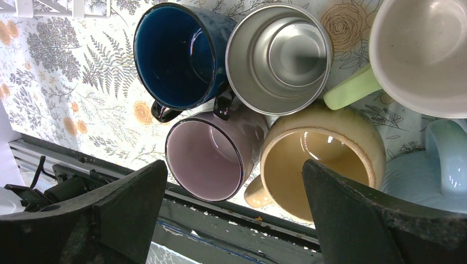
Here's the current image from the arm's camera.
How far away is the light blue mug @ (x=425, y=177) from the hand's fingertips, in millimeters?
151
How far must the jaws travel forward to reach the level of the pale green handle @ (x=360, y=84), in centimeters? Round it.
4
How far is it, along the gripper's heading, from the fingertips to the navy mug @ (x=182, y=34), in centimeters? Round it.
16
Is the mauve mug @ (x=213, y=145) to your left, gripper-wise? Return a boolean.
True
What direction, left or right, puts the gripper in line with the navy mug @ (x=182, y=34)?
left
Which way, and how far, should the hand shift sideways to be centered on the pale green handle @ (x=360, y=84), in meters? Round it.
right by 0.08
